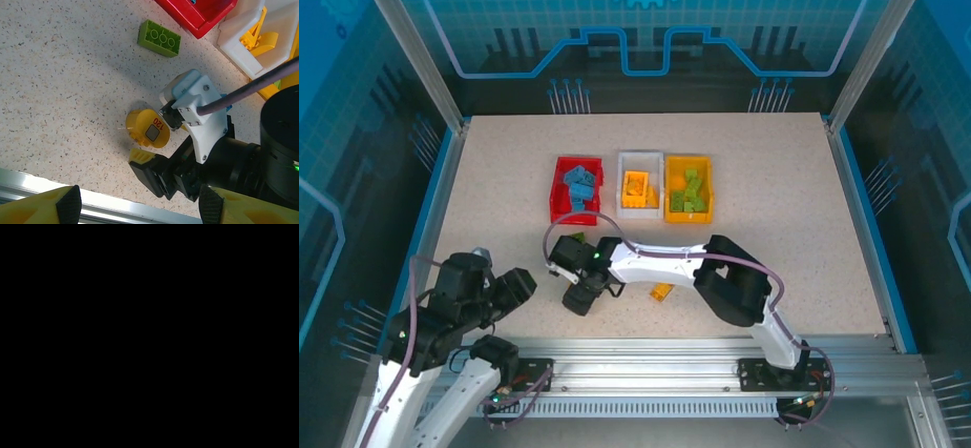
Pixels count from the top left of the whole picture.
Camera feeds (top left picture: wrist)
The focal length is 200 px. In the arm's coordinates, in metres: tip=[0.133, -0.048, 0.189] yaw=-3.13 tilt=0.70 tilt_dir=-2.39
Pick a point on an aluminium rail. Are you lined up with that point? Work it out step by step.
Aluminium rail: pixel (29, 182)
Going straight down, the gripper lands at: (63, 147)
Error right in the picture ≈ -0.038 m
Error up in the picture ≈ -0.038 m
Picture right, in the arm's axes = (cos(yaw), sin(yaw)) = (cos(-3.13), sin(-3.13)) = (-1.000, -0.012)
Picture up, in the arm's axes = (-sin(yaw), cos(yaw)) = (0.012, -1.000)
Move = error right × picture right + error up × picture up = -0.038 × (-1.000, -0.012) + (-0.038) × (0.012, -1.000) = (0.038, 0.038) m
Goal = tip + move = (0.133, -0.048) + (0.038, 0.038) = (0.171, -0.010) m
Distance to move = √(0.038² + 0.038²) = 0.054 m
Lined up (within 0.02 m)? 0.054 ≥ 0.02, so no
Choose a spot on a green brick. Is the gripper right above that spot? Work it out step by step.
Green brick: pixel (159, 38)
Going straight down, the gripper lands at: (63, 147)
Error right in the picture ≈ 0.131 m
Error up in the picture ≈ 0.153 m
Picture right, in the arm's axes = (cos(yaw), sin(yaw)) = (cos(-3.13), sin(-3.13)) = (-1.000, -0.012)
Picture up, in the arm's axes = (-sin(yaw), cos(yaw)) = (0.012, -1.000)
Move = error right × picture right + error up × picture up = 0.131 × (-1.000, -0.012) + 0.153 × (0.012, -1.000) = (-0.129, -0.155) m
Goal = tip + move = (0.133, -0.048) + (-0.129, -0.155) = (0.004, -0.203) m
Distance to move = √((-0.129)² + (-0.155)²) = 0.202 m
Lined up (within 0.02 m)? 0.202 ≥ 0.02, so no
